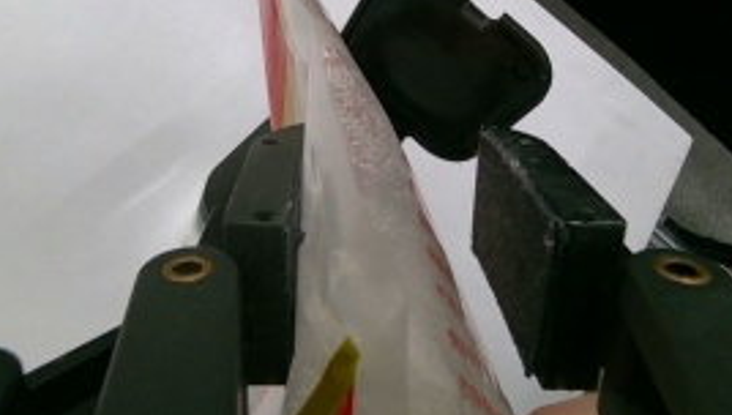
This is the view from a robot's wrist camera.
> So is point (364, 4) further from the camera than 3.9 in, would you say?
Yes.
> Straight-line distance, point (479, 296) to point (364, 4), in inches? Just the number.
7.3
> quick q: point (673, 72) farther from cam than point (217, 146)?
Yes.
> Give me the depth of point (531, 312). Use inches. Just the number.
3.4
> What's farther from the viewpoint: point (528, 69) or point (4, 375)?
point (528, 69)
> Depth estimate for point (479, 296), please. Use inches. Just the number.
13.4
